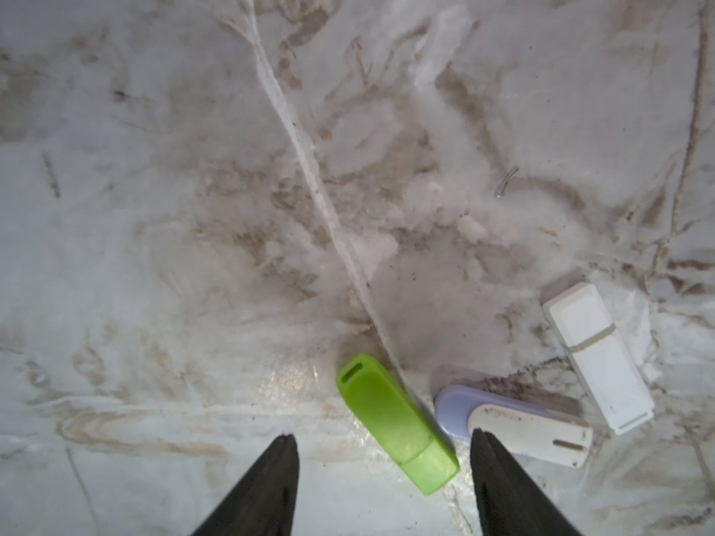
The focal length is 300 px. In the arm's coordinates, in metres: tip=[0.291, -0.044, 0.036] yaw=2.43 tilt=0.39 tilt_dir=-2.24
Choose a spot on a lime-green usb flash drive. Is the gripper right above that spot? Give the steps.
Lime-green usb flash drive: pixel (377, 399)
Spot straight below the gripper: (387, 417)
Error right in the picture ≈ -0.004 m
Error up in the picture ≈ 0.007 m
Picture right, in the arm's axes = (cos(yaw), sin(yaw)) = (cos(2.43), sin(2.43)) = (-0.757, 0.653)
Picture up, in the arm's axes = (-sin(yaw), cos(yaw)) = (-0.653, -0.757)
Move = error right · picture right + error up · picture up = -0.004 · (-0.757, 0.653) + 0.007 · (-0.653, -0.757) = (-0.002, -0.008) m
Goal = tip + move = (0.291, -0.044) + (-0.002, -0.008) = (0.289, -0.052) m
Distance to move = √((-0.002)² + (-0.008)²) = 0.008 m
Lined up (within 0.02 m)? 0.008 < 0.02, so yes
